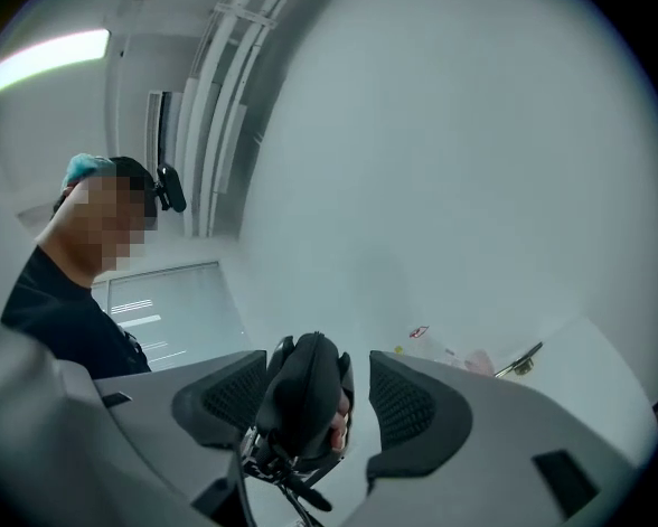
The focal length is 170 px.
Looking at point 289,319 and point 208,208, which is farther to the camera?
point 208,208

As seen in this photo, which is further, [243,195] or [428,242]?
[243,195]

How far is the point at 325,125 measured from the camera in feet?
2.426

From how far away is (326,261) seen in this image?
872 mm

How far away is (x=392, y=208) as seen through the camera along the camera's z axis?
0.600 meters

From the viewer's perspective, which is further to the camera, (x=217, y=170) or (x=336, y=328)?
(x=217, y=170)

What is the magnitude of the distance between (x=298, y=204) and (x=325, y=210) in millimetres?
234

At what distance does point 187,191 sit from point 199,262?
717 millimetres

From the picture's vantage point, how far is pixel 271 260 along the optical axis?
1299 mm

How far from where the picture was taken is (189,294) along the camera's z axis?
123.9 cm

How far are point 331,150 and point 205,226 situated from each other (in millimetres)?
1631

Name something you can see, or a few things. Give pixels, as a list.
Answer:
- case (301,395)

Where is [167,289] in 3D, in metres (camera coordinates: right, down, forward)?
(-1.480, 0.230, 1.148)

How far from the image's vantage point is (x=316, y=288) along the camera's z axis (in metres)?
0.957

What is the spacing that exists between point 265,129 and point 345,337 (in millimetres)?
1681

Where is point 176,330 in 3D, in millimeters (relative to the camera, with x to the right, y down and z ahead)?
(-1243, 550, 1007)

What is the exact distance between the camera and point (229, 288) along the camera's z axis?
1.456 metres

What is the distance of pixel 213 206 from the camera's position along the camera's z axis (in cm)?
147.8
